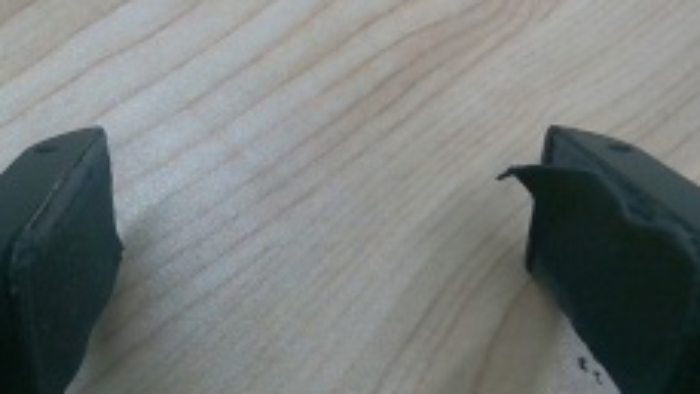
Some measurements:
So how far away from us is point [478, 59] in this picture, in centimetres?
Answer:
~12.7 centimetres
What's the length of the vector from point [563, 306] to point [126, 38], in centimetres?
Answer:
~8.8 centimetres
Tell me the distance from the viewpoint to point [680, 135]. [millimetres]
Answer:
~125 millimetres
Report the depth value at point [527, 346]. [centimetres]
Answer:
~10.6 centimetres
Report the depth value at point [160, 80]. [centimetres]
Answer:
~11.8 centimetres
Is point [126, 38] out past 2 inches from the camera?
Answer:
Yep
